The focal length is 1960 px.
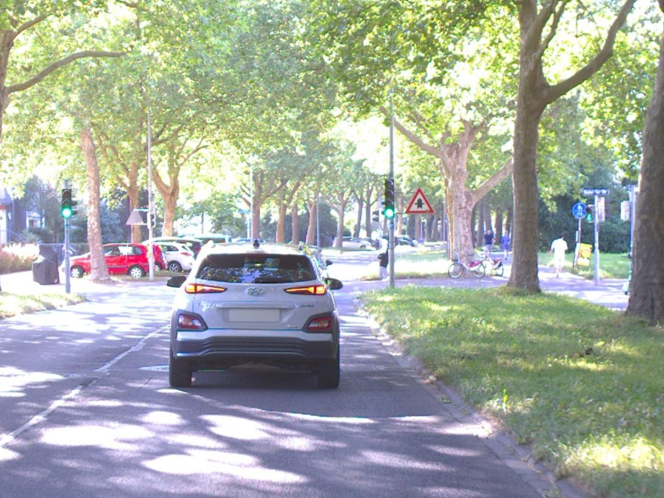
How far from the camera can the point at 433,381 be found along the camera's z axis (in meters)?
22.0

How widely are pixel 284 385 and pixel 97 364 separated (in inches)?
163

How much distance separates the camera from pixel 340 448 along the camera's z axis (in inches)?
579

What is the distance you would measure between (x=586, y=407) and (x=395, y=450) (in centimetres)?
230

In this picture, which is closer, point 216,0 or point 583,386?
point 583,386

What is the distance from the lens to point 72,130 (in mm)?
74163

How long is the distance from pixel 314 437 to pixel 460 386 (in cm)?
522

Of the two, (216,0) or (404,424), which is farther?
(216,0)

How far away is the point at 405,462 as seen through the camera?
13.8 meters

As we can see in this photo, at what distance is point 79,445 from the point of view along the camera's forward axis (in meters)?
14.6

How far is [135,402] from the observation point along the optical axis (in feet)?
61.5

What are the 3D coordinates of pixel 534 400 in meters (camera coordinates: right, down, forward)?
(1.78, 1.32, 17.26)

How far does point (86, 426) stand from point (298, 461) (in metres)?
3.00

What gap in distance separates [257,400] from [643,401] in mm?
4340

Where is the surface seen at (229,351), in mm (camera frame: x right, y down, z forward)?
(-1049, 1046, 20106)

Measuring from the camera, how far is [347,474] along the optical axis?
13.2 meters

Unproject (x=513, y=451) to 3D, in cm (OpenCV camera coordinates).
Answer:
(135, 150, 1463)

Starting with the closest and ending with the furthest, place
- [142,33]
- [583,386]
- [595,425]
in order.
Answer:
[595,425]
[583,386]
[142,33]

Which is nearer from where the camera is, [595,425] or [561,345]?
[595,425]

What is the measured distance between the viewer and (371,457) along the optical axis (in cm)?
1418

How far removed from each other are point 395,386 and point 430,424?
4.20 meters

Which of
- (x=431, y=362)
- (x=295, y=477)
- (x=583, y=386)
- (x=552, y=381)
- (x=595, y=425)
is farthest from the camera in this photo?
(x=431, y=362)

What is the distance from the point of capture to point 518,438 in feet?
50.5
